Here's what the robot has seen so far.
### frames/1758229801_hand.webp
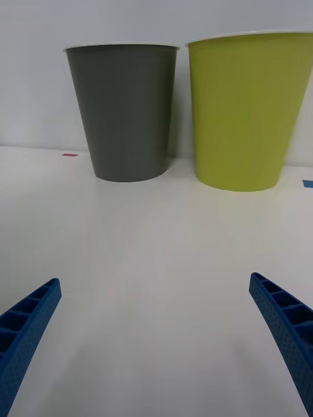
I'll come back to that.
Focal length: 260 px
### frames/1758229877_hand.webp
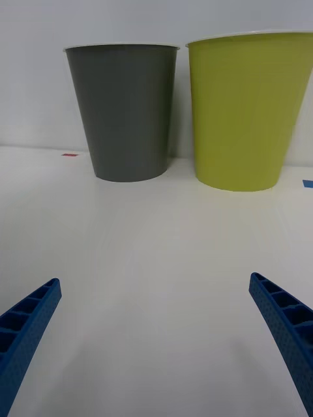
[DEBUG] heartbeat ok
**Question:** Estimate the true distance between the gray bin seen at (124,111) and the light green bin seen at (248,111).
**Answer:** The light green bin seen at (248,111) lies at a distance from the gray bin seen at (124,111) of about 0.198 m.

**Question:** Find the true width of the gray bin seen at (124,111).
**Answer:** In reality, the gray bin seen at (124,111) is 0.170 m wide.

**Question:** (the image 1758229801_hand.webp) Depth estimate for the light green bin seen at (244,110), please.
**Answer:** The z-distance from the camera to the light green bin seen at (244,110) is 0.379 m.

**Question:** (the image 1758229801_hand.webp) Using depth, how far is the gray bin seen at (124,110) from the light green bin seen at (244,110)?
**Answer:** The gray bin seen at (124,110) and the light green bin seen at (244,110) are 0.193 m apart.

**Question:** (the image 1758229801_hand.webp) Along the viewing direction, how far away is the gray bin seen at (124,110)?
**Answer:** The depth of the gray bin seen at (124,110) is 0.431 m.

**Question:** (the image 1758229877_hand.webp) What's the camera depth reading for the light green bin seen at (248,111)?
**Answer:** The z-distance from the camera to the light green bin seen at (248,111) is 0.379 m.

